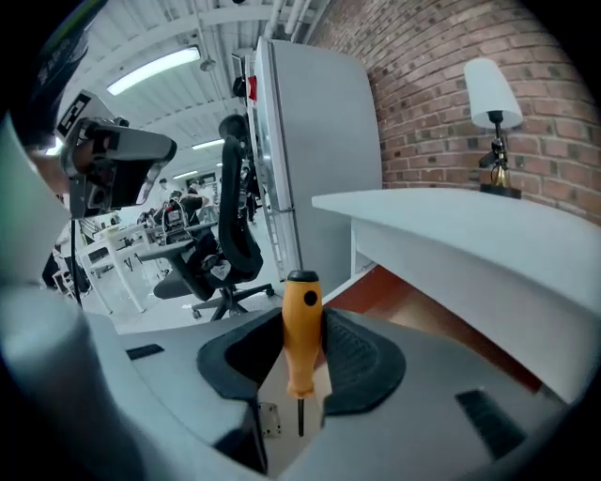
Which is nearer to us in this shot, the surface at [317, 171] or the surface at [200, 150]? the surface at [317, 171]
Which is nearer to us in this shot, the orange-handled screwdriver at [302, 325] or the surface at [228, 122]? the orange-handled screwdriver at [302, 325]
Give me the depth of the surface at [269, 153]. 50.3cm
